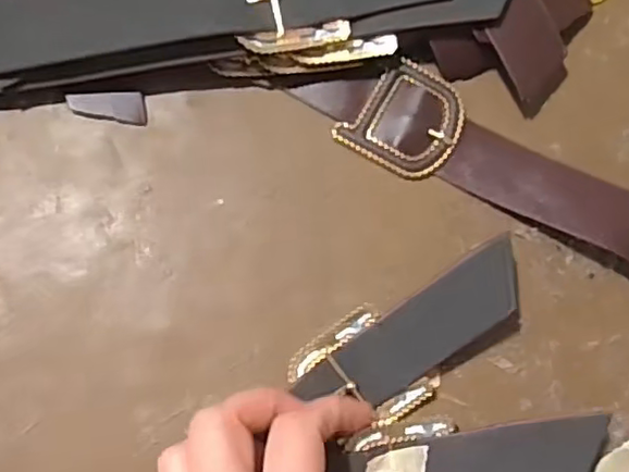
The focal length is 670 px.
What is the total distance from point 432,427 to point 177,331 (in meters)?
0.12

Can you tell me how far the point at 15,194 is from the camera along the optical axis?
0.979ft

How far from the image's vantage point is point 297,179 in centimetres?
30.4

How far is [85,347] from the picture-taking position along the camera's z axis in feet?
0.93

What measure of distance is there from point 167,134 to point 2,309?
102 mm

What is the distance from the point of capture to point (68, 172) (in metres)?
0.30

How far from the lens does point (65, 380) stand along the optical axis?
28.2cm

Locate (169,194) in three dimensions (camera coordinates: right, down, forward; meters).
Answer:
(-0.063, -0.016, 0.301)

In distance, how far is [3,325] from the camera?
0.28 m

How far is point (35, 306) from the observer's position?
28.7 centimetres

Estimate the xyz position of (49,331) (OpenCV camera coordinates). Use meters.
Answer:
(-0.110, 0.042, 0.285)

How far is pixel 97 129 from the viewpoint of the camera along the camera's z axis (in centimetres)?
30.6

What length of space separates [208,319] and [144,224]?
4.9 cm

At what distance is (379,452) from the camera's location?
0.27 metres

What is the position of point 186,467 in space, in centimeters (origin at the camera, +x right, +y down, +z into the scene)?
(-4.7, 8.6, 24.1)
